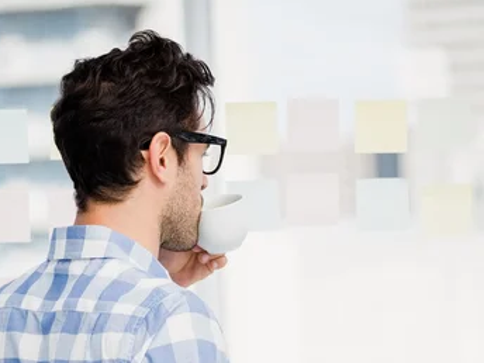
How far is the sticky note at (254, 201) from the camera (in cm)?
512.5
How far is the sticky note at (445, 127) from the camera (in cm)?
528.1
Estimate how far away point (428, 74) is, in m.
6.256
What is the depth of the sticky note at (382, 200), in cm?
500.1
